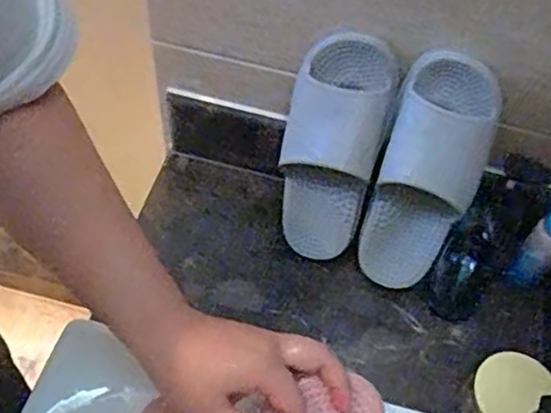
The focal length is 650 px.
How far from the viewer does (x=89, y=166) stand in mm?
442

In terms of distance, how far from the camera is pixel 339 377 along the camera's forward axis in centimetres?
47.1

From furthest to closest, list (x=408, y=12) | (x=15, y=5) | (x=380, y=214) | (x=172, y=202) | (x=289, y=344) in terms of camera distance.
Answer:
1. (x=172, y=202)
2. (x=380, y=214)
3. (x=408, y=12)
4. (x=289, y=344)
5. (x=15, y=5)

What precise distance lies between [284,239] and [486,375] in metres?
0.282

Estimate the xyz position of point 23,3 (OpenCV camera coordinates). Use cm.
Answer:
(-13.9, -11.2, 36.6)

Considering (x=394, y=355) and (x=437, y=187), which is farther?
(x=394, y=355)

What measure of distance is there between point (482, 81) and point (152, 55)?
360 mm

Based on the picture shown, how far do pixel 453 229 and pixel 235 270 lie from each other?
0.896ft

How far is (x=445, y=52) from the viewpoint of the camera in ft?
2.106

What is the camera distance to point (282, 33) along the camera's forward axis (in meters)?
0.684

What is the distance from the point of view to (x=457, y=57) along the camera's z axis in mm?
639

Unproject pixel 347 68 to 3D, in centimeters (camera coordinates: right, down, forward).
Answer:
(7.4, -14.1, 66.7)

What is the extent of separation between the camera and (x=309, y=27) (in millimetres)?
666

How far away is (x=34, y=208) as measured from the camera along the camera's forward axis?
0.426 m

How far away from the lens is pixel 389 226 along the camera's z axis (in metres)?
0.710

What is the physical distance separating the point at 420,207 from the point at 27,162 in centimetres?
40.3

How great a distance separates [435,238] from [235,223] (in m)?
0.256

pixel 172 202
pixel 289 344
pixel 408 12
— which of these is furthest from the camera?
pixel 172 202

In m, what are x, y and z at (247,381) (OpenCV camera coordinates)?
(-0.018, 0.117, 0.436)

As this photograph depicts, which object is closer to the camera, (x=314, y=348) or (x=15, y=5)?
(x=15, y=5)

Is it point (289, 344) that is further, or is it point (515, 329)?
point (515, 329)

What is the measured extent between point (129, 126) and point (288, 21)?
25.1 centimetres

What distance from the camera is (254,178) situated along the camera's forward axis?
32.67 inches
